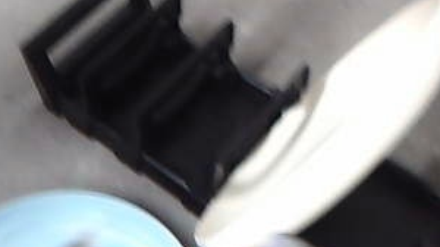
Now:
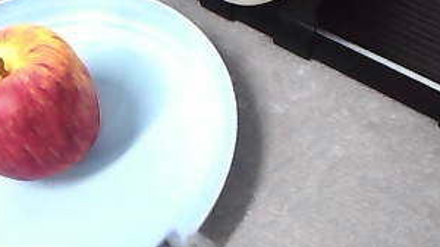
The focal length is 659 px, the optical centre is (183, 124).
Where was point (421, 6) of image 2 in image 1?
[361, 227]
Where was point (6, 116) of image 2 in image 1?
out of view
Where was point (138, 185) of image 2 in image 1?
out of view
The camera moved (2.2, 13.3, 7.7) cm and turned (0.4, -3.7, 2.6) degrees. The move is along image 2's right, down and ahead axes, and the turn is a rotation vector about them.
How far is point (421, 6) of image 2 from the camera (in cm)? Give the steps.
In image 1: (361, 227)
Lens distortion: small
Corrected for the turn = (361, 227) rotated by (-0.4, 3.7, -2.6) degrees = (412, 225)
Parallax in y = 225 - 6 = 219 px
Pixels from centre = 225 - 124 = 101 px
Depth = (focal length · move down - pixels from centre · move ahead) / parallax = (659 · 13.3 - 101 · 7.7) / 219 = (8764.7 - 777.7) / 219 = 7987 / 219 = 36.5 cm
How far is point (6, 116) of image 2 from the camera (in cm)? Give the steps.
In image 1: out of view, so can't triangulate
Depth by eye ≈ 28.8 cm
